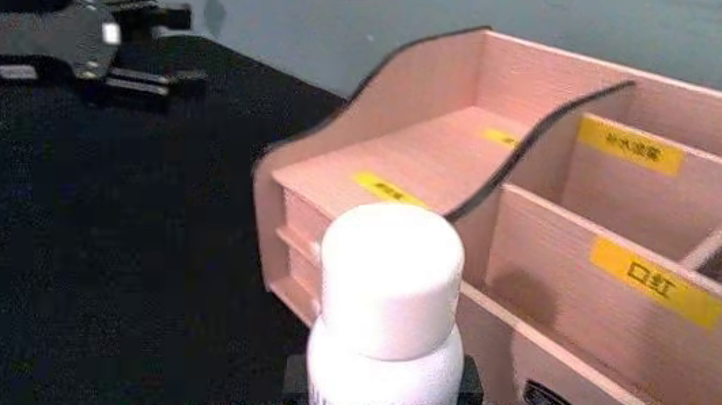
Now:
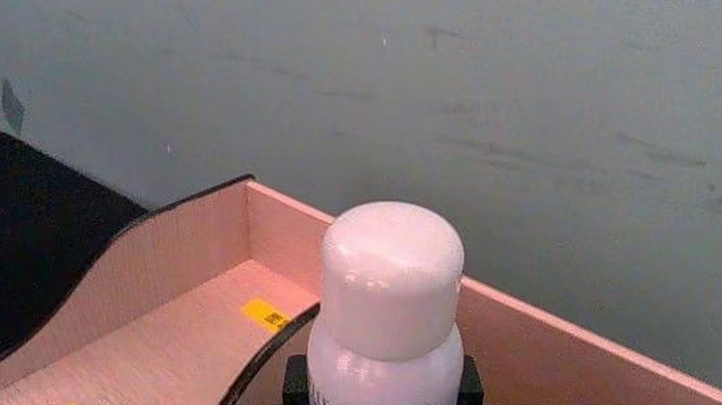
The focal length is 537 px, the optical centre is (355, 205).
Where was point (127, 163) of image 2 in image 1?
[323, 55]
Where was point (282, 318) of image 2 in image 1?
[515, 142]
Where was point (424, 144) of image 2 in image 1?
[649, 8]
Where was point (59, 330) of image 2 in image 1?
[350, 122]
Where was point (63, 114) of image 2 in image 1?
[265, 14]
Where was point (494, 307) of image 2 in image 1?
out of view
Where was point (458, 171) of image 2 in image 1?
[681, 32]
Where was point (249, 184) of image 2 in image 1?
[487, 32]
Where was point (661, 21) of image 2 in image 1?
out of view
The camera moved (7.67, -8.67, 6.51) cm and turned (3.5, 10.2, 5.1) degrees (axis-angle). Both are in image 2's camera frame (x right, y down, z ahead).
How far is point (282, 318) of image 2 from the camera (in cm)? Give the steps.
In image 1: (515, 142)
Lens distortion: small
Corrected for the turn = (515, 142) rotated by (-3.5, -10.2, -5.1) degrees = (410, 167)
Disparity in y = 167 - 318 = -151 px
Pixels from centre = 167 - 205 = -38 px
Depth = (focal length * move down - pixels from centre * move ahead) / disparity = (537 * (-8.67) - (-38) * 6.51) / (-151) = (-4655.79 - (-247.38)) / (-151) = -4408.41 / (-151) = 29.2 cm
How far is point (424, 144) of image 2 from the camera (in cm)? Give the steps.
In image 1: (649, 8)
Lens distortion: small
Corrected for the turn = (649, 8) rotated by (-3.5, -10.2, -5.1) degrees = (515, 38)
Disparity in y = 38 - 144 = -106 px
Pixels from centre = 38 - 205 = -167 px
Depth = (focal length * move down - pixels from centre * move ahead) / disparity = (537 * (-8.67) - (-167) * 6.51) / (-106) = (-4655.79 - (-1087.17)) / (-106) = -3568.62 / (-106) = 33.7 cm
